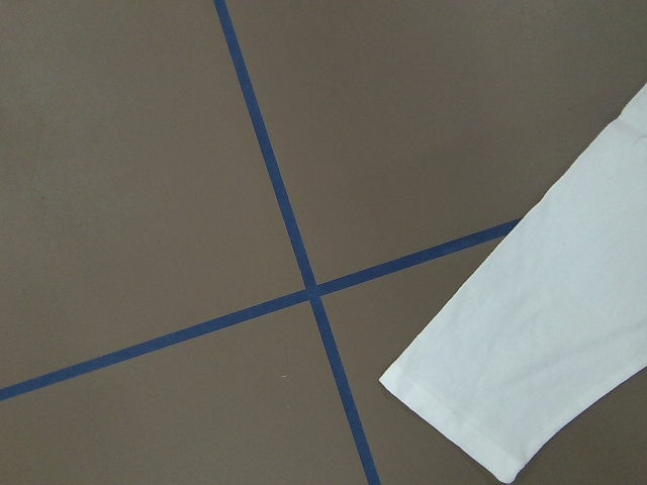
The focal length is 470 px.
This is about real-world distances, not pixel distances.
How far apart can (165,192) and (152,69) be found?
114mm

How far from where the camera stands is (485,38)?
40.7 centimetres

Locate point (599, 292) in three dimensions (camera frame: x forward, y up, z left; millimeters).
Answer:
(384, -39, -226)

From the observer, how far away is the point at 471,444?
0.381 m

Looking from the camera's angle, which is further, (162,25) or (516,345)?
(162,25)

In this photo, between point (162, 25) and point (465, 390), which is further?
point (162, 25)

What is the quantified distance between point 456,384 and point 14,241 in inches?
15.94

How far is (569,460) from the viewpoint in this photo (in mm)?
377

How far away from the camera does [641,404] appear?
1.234 ft

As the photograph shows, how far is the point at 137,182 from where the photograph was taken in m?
0.417

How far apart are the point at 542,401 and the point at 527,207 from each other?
159 mm

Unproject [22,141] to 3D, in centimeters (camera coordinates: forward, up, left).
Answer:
(42.7, 9.4, 27.5)

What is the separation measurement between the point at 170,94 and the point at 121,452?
31.5cm

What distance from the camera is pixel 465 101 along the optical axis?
1.326ft

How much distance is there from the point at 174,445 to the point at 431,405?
21.8 cm

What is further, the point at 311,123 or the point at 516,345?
the point at 311,123

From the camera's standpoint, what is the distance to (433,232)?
15.65 inches

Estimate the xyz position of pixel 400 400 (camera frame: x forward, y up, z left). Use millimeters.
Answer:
(389, -129, -64)

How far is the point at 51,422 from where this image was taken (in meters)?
0.406

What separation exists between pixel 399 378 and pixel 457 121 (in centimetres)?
22.3

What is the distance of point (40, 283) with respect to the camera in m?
0.416
